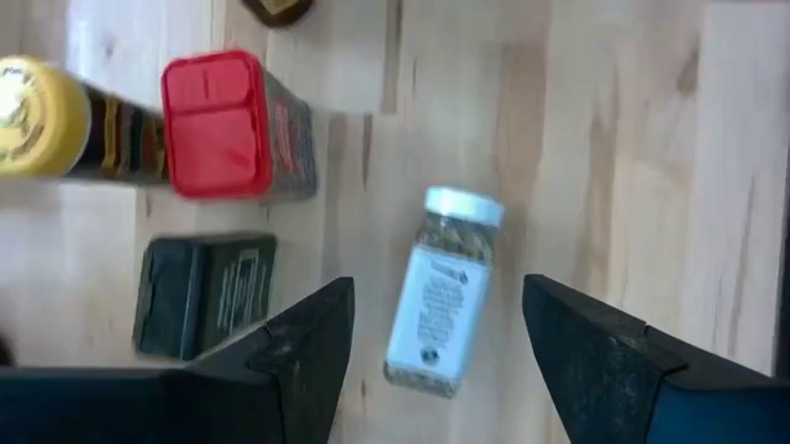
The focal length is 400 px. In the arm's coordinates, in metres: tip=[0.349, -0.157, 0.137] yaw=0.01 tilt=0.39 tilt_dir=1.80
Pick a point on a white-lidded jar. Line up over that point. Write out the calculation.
White-lidded jar: pixel (448, 270)
Where the gripper would land: (434, 269)
Gap right in the picture ≈ 0.007 m
Gap up in the picture ≈ -0.001 m
Picture right, in the arm's axes = (cos(yaw), sin(yaw)) = (cos(0.01), sin(0.01)) = (1.000, 0.010)
Picture up, in the arm's axes = (-sin(yaw), cos(yaw)) = (-0.010, 1.000)
Move = gap right × picture right + gap up × picture up = 0.007 × (1.000, 0.010) + (-0.001) × (-0.010, 1.000) = (0.007, -0.001) m
Target = tip + move = (0.349, -0.157) + (0.007, -0.001) = (0.356, -0.158) m
Distance to move = √(0.007² + (-0.001)²) = 0.007 m
Lined up to begin with (within 0.02 m)? 0.007 < 0.02, so yes
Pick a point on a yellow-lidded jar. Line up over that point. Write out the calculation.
Yellow-lidded jar: pixel (45, 105)
Where the gripper would land: (434, 269)
Gap right in the picture ≈ -0.149 m
Gap up in the picture ≈ 0.067 m
Picture right, in the arm's axes = (cos(yaw), sin(yaw)) = (cos(0.01), sin(0.01)) = (1.000, 0.010)
Picture up, in the arm's axes = (-sin(yaw), cos(yaw)) = (-0.010, 1.000)
Move = gap right × picture right + gap up × picture up = -0.149 × (1.000, 0.010) + 0.067 × (-0.010, 1.000) = (-0.150, 0.066) m
Target = tip + move = (0.349, -0.157) + (-0.150, 0.066) = (0.199, -0.091) m
Distance to move = √((-0.150)² + 0.066²) = 0.164 m
Lined up to begin with (within 0.02 m)? 0.164 ≥ 0.02, so no
